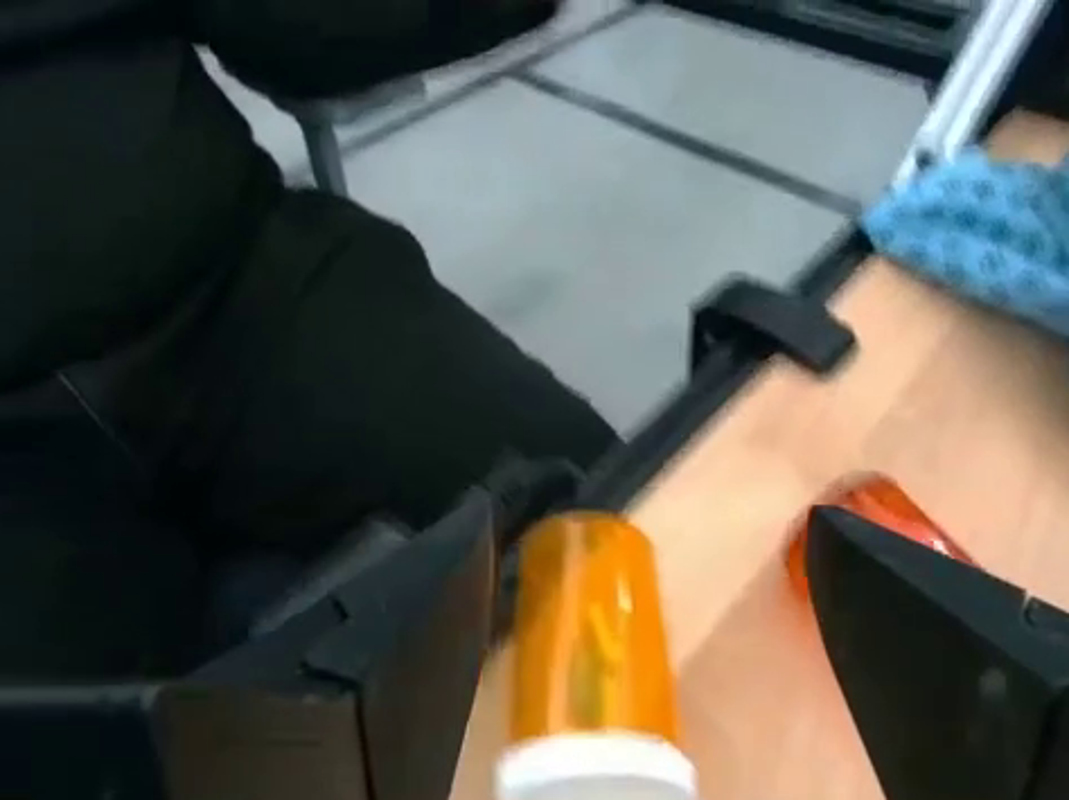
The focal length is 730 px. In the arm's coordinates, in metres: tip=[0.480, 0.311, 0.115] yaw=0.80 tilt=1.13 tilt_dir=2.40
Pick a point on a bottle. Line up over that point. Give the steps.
Bottle: at (589, 758)
Going straight down, the gripper lands at: (643, 707)
Error right in the image ≈ -0.011 m
Error up in the image ≈ -0.011 m
Image right, in the arm's axes = (cos(yaw), sin(yaw)) = (cos(0.80), sin(0.80)) = (0.697, 0.717)
Image up, in the arm's axes = (-sin(yaw), cos(yaw)) = (-0.717, 0.697)
Move = error right × image right + error up × image up = -0.011 × (0.697, 0.717) + (-0.011) × (-0.717, 0.697) = (0.000, -0.016) m
Goal = tip + move = (0.480, 0.311) + (0.000, -0.016) = (0.480, 0.295) m
Length of the move = √(0.000² + (-0.016)²) = 0.016 m
Lined up before moving (within 0.02 m)? 0.016 < 0.02, so yes
